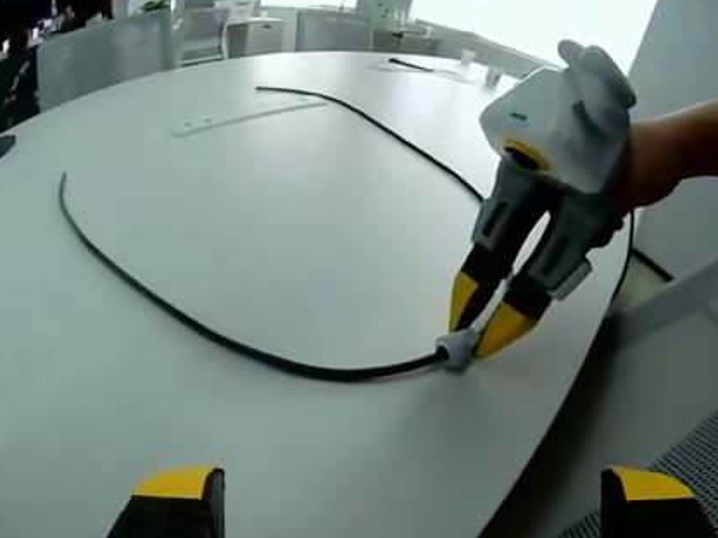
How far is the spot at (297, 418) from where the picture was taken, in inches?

7.8 inches

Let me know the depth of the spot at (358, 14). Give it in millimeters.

1808 millimeters

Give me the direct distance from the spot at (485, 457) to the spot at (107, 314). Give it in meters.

0.288 meters

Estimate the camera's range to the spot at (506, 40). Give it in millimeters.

2224 millimeters

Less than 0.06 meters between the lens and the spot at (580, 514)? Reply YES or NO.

NO

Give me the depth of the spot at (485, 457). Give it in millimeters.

190 millimeters

